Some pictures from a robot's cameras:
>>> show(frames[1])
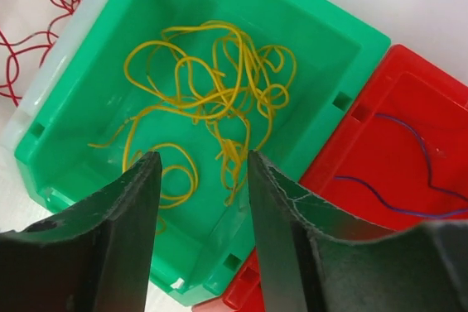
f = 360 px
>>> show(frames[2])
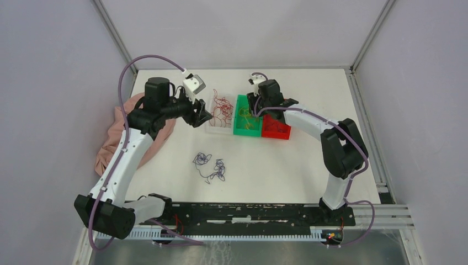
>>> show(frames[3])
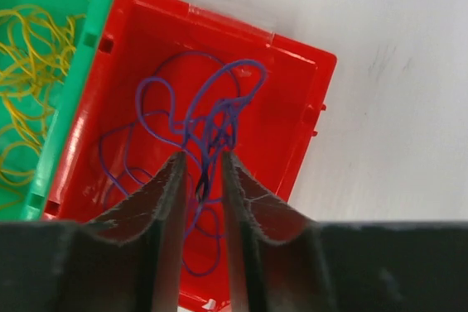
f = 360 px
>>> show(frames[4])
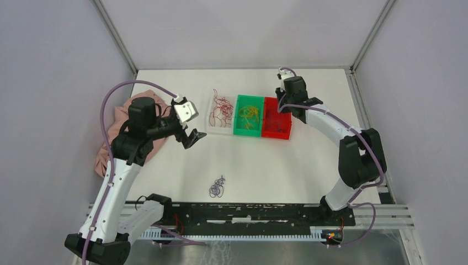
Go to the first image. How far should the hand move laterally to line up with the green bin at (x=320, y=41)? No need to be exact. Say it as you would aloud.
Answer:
right fifty-eight millimetres
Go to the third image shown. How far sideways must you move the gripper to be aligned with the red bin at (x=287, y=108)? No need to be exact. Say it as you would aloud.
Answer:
right forty-seven millimetres
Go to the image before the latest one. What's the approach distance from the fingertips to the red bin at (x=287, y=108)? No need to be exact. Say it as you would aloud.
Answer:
fifty millimetres
